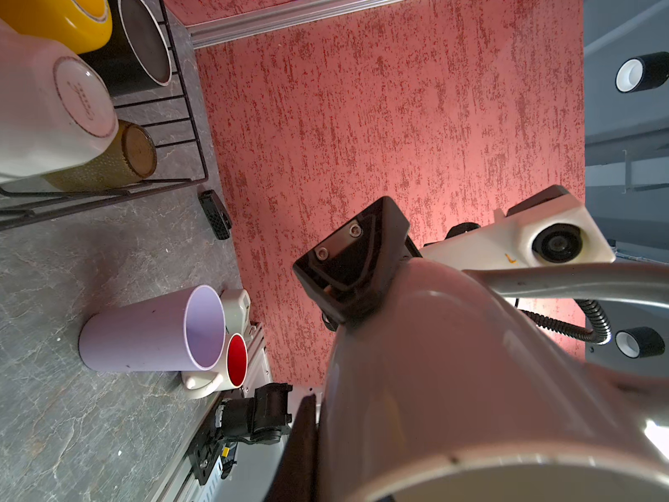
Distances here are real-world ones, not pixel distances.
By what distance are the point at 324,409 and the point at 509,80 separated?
35.17 inches

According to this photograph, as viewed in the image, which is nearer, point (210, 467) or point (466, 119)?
point (210, 467)

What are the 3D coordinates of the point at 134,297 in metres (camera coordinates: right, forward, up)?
(-0.273, 0.378, -0.059)

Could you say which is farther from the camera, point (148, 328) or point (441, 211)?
point (441, 211)

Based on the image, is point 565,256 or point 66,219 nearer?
point 565,256

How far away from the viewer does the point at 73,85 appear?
175 millimetres

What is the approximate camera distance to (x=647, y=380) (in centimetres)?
7.5

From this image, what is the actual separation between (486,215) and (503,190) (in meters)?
0.07

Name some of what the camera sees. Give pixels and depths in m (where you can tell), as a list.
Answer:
- olive glass (120, 160)
- white mug (7, 113): 0.153 m
- yellow mug (59, 17): 0.196 m
- black mug (137, 47): 0.266 m

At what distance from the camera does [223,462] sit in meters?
0.53

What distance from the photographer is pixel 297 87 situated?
28.52 inches

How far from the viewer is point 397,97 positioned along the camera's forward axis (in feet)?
2.38

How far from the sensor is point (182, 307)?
0.28 meters

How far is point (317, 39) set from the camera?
0.70 metres

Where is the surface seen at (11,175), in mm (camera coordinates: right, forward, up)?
(-216, 182, 47)

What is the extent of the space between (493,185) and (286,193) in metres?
0.56

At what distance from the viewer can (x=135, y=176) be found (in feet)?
0.91

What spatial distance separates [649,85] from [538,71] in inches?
62.03
